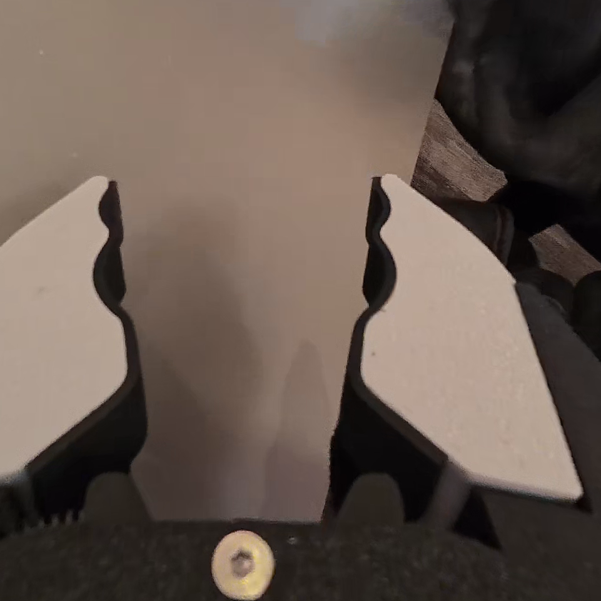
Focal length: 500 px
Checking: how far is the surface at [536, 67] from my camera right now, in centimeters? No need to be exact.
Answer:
Roughly 34 cm.
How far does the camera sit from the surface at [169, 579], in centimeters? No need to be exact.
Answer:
Roughly 5 cm.
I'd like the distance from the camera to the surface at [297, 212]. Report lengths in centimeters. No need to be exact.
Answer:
Roughly 21 cm.
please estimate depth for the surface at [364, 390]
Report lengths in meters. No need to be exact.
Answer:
Roughly 0.08 m.
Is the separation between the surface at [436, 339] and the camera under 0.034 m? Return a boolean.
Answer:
False
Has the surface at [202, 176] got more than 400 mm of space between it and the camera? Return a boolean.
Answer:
False
